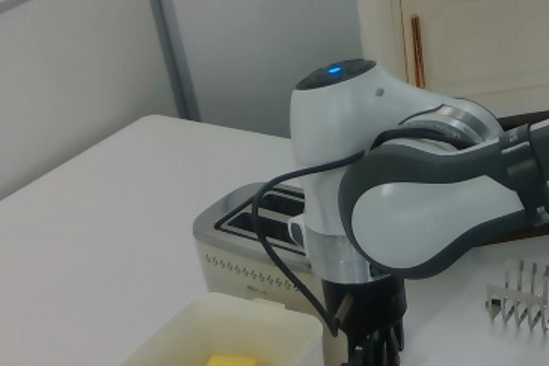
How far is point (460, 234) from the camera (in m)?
0.633
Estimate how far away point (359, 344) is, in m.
0.816
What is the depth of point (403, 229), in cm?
63.2
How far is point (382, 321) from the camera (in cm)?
80.9
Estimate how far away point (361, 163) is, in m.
0.653
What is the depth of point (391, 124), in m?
0.727
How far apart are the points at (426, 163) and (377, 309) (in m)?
0.212
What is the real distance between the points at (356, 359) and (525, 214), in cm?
26.3
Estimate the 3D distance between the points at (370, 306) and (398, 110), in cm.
18.0
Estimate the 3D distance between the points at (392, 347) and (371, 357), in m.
0.055
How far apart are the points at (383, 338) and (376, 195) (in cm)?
25.9
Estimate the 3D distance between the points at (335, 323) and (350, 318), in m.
0.020
